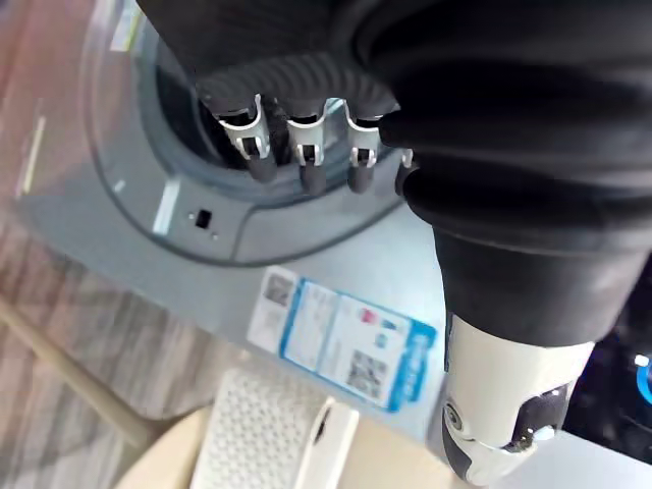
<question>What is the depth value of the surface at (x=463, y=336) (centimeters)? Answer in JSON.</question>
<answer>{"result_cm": 8.2}</answer>
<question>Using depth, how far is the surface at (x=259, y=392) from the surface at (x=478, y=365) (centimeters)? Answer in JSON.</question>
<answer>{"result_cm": 28.8}</answer>
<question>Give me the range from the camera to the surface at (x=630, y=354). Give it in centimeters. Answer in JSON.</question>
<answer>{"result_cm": 13.0}</answer>
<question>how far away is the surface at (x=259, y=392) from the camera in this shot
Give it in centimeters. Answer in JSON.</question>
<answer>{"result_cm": 32.1}</answer>
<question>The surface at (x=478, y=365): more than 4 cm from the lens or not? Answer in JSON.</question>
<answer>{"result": true}</answer>
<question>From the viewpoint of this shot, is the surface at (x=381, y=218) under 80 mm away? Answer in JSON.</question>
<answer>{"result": false}</answer>
